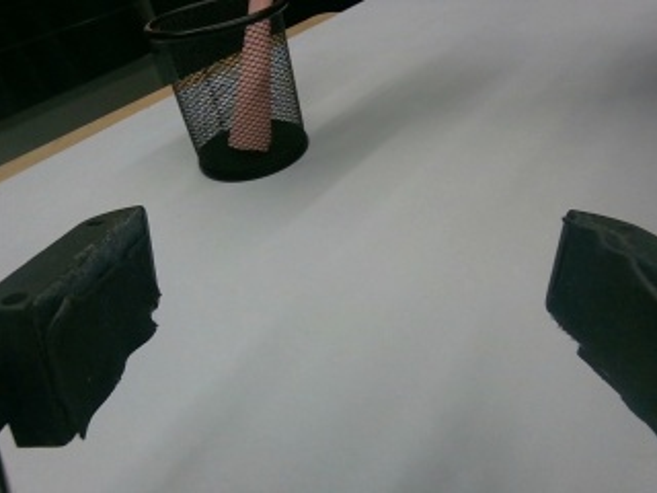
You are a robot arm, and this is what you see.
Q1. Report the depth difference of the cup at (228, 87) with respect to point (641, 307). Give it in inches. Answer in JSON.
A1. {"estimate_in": 7.8}

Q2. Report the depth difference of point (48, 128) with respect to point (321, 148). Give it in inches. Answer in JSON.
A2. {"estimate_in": 47.9}

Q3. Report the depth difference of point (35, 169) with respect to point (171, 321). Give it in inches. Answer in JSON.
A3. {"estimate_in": 6.6}

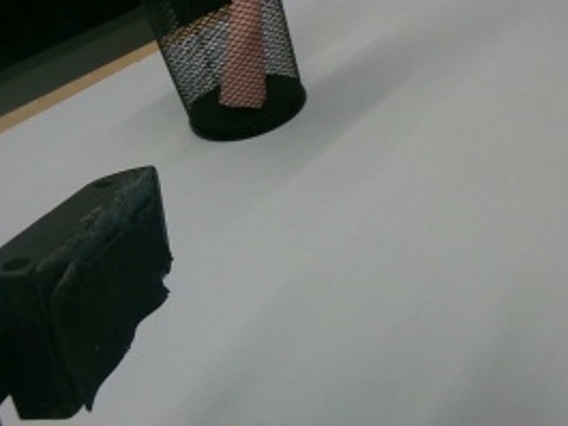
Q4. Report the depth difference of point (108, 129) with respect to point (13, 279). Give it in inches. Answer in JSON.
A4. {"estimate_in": 11.8}

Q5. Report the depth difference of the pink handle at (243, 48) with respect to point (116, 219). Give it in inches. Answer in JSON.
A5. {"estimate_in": 7.4}

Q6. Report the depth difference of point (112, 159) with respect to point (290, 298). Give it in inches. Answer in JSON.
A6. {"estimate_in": 5.2}

